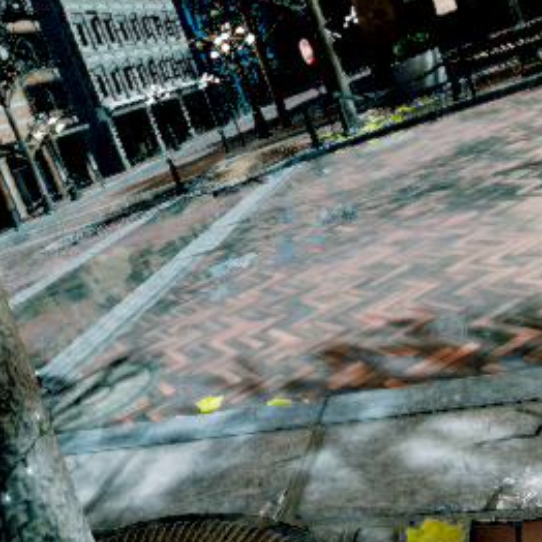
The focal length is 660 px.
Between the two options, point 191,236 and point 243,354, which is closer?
point 243,354

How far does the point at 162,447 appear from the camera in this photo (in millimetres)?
3327

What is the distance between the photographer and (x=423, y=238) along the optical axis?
5703 mm

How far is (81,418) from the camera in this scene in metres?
4.37

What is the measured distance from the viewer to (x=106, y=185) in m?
28.6

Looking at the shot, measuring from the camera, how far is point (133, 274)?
8.37m

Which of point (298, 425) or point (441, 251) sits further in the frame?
point (441, 251)

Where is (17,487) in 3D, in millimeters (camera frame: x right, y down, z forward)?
(-661, 559, 1672)

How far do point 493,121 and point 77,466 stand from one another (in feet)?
27.2

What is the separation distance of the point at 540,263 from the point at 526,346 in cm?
109

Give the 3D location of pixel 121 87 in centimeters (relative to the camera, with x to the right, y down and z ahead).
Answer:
(-881, -1071, 3708)

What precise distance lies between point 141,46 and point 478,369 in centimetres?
4080

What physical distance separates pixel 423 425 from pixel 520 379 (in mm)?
440

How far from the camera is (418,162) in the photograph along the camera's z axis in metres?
8.90

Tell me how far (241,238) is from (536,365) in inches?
205

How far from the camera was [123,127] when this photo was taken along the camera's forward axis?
36.3m

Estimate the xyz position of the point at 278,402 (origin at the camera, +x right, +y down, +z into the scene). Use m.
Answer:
(0.01, 0.70, 3.72)

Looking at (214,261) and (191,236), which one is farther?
(191,236)

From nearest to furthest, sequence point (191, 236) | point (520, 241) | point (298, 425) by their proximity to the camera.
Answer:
point (298, 425) → point (520, 241) → point (191, 236)

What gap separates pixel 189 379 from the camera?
4451 millimetres

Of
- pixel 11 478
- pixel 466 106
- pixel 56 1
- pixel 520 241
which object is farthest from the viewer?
pixel 56 1

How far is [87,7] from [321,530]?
125 ft

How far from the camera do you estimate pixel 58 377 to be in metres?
5.37
